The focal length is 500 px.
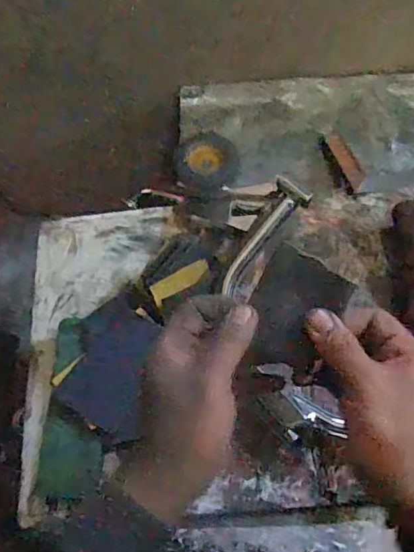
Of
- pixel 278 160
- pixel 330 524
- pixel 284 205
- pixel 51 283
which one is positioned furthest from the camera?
pixel 278 160

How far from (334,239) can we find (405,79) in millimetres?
277

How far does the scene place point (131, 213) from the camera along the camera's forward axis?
0.639 meters

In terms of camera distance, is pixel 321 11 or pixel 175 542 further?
pixel 321 11

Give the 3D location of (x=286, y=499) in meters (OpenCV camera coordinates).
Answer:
(0.076, 0.215, 0.465)

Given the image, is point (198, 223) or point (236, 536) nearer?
point (236, 536)

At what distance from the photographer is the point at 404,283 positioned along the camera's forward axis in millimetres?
538

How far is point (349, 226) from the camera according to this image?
588mm

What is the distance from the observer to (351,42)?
682mm

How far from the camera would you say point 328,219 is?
1.956 ft

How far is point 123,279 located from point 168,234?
0.075m

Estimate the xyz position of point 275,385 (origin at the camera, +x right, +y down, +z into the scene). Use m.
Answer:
(0.068, 0.109, 0.490)

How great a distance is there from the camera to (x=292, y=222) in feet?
1.963

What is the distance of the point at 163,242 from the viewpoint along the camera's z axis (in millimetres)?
609

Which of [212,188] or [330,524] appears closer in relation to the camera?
[330,524]

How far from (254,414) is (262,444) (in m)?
0.030

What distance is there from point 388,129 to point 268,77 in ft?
0.581

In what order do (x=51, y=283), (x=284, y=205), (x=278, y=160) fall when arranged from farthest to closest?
(x=278, y=160) → (x=51, y=283) → (x=284, y=205)

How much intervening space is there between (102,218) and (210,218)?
0.133 meters

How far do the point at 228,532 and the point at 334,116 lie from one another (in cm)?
52.9

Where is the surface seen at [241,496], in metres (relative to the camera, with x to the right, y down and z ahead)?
(0.033, 0.214, 0.472)

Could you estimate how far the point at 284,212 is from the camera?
0.538 m

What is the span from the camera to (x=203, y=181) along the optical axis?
662mm
